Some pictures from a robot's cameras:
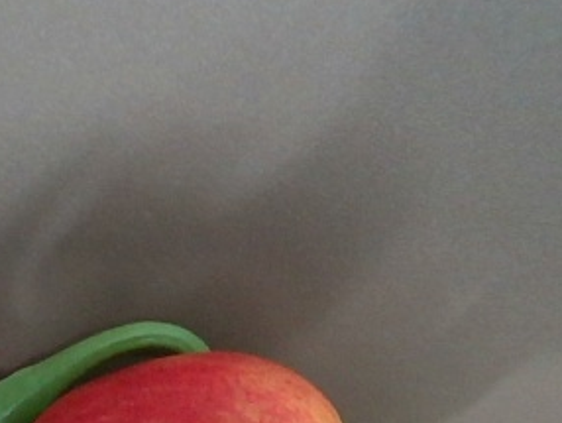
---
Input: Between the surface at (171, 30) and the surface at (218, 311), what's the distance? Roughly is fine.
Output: ~6 cm
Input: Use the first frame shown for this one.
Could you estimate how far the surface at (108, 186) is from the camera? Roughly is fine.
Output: ~16 cm
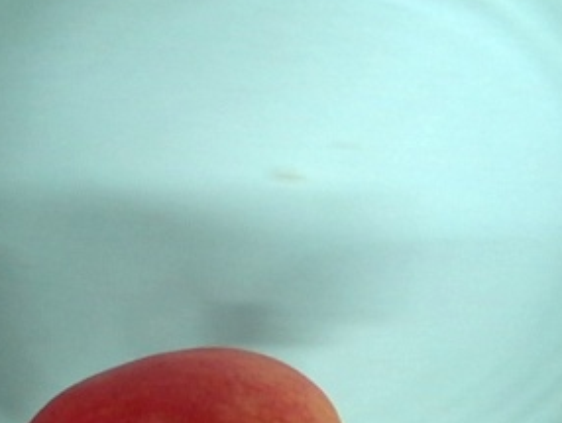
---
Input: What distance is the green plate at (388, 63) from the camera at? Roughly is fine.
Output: ~18 cm
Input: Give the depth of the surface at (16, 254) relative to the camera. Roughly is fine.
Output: ~19 cm
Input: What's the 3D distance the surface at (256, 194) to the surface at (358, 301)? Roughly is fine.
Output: ~4 cm
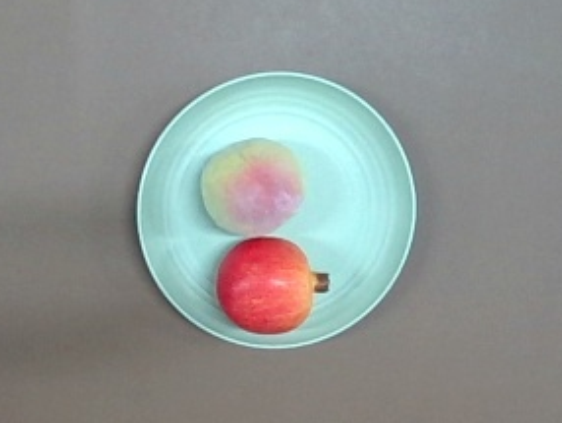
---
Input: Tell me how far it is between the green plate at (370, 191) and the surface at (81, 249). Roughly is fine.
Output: ~24 cm
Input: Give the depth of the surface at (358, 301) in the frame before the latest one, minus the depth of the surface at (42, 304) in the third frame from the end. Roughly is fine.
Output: 4 cm
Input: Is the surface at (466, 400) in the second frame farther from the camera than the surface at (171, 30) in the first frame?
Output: yes
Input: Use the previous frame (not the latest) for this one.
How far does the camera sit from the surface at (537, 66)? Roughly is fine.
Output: ~18 cm
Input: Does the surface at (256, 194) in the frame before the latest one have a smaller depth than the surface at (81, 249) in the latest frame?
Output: yes
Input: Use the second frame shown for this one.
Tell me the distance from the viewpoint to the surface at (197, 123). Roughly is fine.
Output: ~18 cm
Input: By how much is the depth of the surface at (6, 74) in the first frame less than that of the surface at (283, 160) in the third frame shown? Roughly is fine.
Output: 41 cm
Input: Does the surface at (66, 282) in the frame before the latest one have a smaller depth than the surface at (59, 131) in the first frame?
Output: no
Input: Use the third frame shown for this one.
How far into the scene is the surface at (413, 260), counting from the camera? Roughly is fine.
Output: ~65 cm
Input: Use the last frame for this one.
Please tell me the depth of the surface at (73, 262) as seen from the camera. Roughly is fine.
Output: ~62 cm
